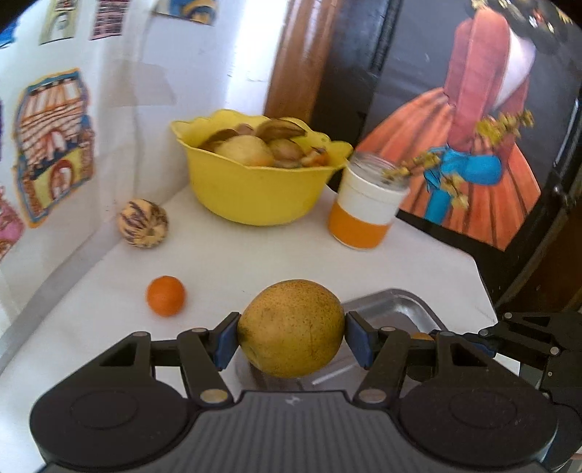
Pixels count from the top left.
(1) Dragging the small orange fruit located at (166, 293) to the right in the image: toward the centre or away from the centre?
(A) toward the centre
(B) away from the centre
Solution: A
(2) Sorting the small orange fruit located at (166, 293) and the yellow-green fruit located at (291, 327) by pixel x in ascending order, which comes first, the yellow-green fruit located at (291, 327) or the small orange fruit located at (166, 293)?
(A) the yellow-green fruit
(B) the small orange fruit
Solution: B
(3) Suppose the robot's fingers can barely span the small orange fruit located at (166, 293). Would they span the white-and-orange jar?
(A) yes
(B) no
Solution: B
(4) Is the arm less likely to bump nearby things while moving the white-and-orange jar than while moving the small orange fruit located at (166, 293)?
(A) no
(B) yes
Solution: A
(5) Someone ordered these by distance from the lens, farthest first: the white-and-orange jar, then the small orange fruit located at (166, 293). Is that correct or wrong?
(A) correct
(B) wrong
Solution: A
